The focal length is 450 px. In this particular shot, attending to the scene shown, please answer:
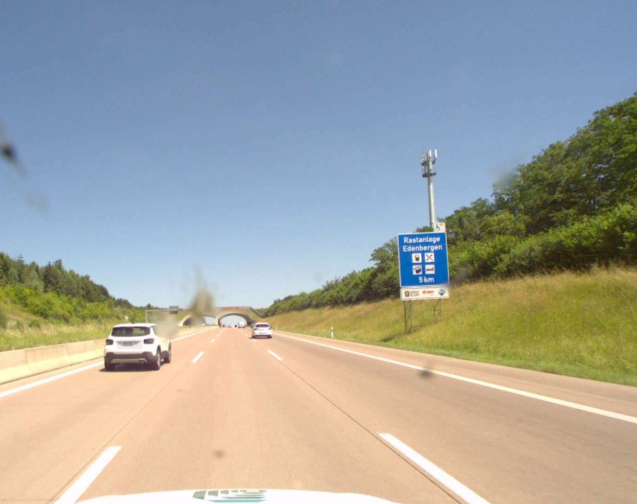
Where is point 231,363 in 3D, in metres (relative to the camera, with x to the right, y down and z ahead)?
(-3.25, 4.01, 15.92)

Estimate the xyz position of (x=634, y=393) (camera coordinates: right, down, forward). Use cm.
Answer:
(598, 282, 1004)

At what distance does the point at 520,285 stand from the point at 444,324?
4647mm

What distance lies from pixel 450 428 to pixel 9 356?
444 inches

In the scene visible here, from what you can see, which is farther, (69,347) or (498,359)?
(498,359)

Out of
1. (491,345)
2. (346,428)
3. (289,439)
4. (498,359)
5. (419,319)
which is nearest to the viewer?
(289,439)

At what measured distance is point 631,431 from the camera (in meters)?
6.72

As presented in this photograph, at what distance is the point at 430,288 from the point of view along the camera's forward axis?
107 feet

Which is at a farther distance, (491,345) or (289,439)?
(491,345)

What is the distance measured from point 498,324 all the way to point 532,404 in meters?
17.9

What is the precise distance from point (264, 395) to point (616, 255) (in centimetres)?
2504

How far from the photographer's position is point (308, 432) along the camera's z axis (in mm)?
6026

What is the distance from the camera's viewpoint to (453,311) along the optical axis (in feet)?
103

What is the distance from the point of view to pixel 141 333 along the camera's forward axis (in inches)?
471

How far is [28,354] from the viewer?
39.5 ft

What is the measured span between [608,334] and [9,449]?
18221 mm

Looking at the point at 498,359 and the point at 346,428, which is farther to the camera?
the point at 498,359

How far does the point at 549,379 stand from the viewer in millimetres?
12075

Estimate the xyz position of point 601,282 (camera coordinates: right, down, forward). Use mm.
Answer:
(11999, 1553, 22979)

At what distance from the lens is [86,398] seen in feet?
27.1

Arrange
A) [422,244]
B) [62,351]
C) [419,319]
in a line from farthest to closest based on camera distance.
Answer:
[419,319]
[422,244]
[62,351]

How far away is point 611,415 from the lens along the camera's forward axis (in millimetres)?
7774

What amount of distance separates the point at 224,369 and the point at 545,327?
14.7 metres
